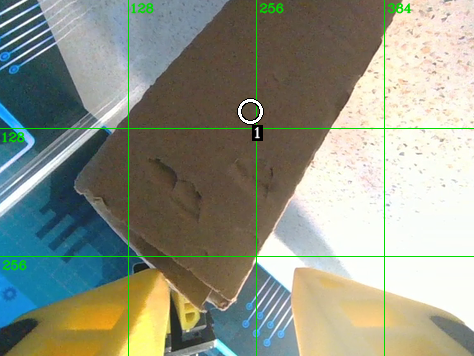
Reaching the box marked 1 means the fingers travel 1 centimetre right, 4 centimetres up and 2 centimetres forward.
